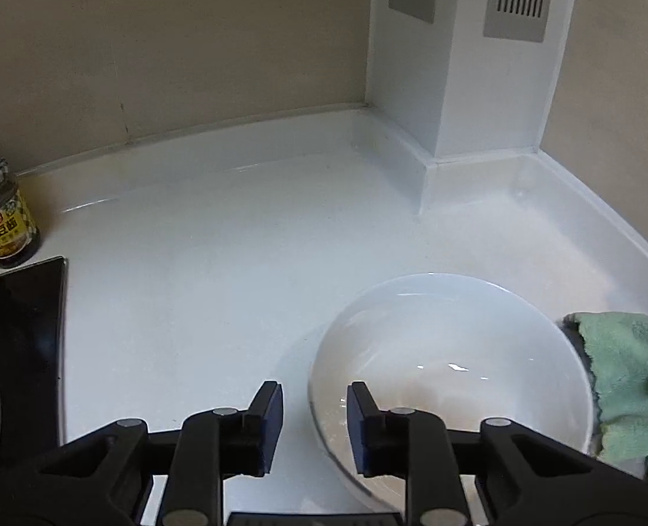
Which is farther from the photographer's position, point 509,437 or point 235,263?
point 235,263

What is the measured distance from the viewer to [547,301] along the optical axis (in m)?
0.28

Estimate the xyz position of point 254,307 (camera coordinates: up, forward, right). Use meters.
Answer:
(-0.032, 0.260, -0.050)

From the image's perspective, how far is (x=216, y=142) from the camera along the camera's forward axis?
0.38 m

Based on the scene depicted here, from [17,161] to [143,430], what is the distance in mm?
429

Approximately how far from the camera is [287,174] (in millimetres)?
379

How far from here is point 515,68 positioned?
310 millimetres

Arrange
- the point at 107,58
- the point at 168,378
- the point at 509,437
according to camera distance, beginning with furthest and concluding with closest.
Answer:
1. the point at 107,58
2. the point at 168,378
3. the point at 509,437

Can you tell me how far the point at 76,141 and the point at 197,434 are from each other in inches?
16.32

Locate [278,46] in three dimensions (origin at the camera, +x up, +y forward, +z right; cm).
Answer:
(24.9, 36.3, -5.0)

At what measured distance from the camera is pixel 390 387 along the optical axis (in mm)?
209

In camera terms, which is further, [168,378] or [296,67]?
[296,67]

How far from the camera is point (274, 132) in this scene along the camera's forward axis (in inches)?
15.73

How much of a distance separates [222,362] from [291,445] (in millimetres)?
72

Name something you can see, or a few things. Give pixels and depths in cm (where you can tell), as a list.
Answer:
- jar (0, 222)
- green cloth (640, 377)
- white counter (199, 283): 27.2 cm

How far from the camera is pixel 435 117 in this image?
0.34 m

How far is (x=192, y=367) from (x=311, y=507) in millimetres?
117

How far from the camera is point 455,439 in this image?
8.2 cm
